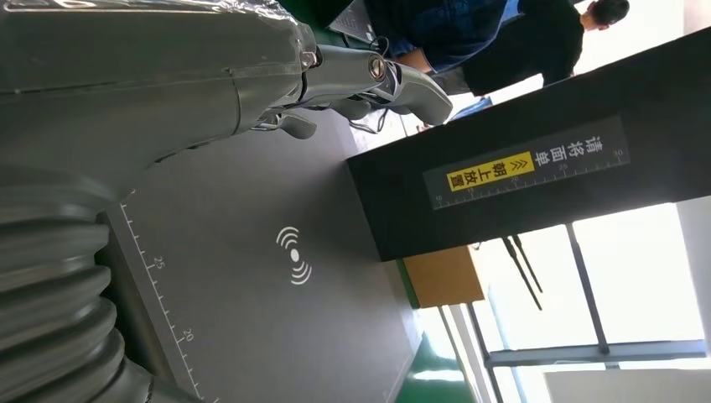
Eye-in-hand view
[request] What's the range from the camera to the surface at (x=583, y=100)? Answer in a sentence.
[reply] The distance from the camera to the surface at (x=583, y=100) is 35 cm.
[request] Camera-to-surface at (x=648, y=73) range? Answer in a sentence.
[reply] The surface at (x=648, y=73) is at a depth of 33 cm.
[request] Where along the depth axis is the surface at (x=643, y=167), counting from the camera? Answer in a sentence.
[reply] The depth at the surface at (x=643, y=167) is 34 cm.
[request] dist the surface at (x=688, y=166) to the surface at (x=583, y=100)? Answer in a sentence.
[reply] Going straight from the surface at (x=688, y=166) to the surface at (x=583, y=100) covers 11 cm.
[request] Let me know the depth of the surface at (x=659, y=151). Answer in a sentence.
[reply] Looking through the camera, the surface at (x=659, y=151) is about 33 cm away.
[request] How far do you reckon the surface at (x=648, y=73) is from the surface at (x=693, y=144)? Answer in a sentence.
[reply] The surface at (x=693, y=144) lies at a distance from the surface at (x=648, y=73) of about 8 cm.
